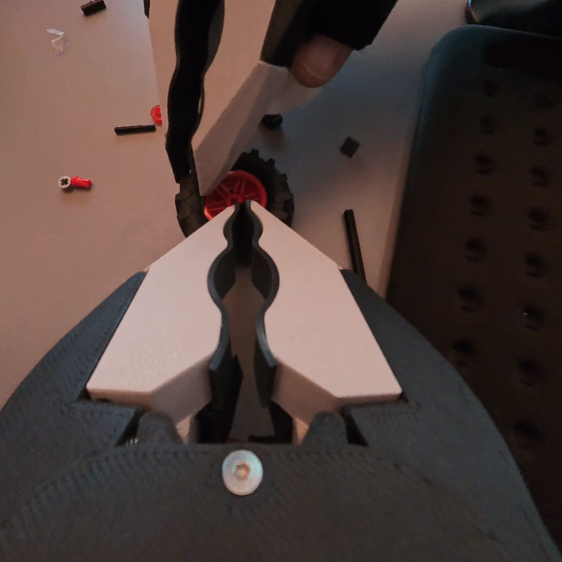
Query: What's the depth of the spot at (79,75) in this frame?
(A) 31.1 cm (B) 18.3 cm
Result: (B)
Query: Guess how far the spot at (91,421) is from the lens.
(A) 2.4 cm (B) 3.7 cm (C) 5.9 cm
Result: (C)
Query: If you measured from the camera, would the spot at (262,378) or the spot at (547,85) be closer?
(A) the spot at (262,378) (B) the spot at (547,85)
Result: (A)
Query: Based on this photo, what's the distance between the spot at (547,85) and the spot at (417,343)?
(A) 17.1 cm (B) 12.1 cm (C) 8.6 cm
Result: (A)
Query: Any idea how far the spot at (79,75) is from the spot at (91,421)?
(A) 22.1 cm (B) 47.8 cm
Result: (A)
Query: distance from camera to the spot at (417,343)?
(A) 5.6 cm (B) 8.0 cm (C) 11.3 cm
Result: (B)
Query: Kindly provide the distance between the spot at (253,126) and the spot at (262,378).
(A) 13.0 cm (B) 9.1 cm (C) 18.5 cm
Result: (B)
